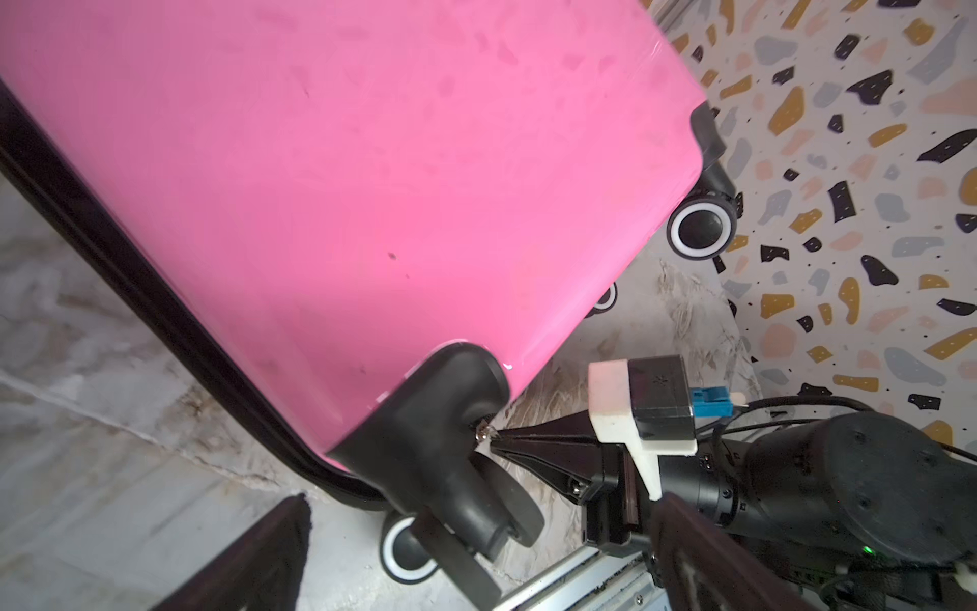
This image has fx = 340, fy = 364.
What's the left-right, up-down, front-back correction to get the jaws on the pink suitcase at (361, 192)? Left by 4.4 cm, up by 6.9 cm, forward by 6.5 cm.
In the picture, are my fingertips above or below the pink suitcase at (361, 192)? Below.
